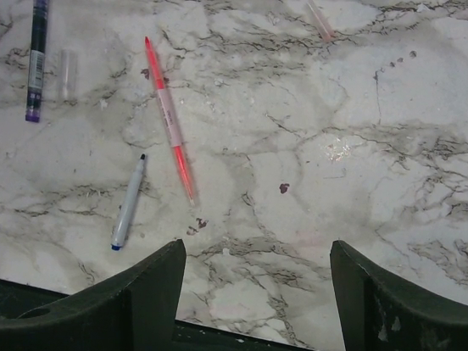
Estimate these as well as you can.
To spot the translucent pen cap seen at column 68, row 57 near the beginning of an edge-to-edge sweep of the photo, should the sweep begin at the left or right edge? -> left
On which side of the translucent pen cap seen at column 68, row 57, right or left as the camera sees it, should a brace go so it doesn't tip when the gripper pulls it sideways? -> right
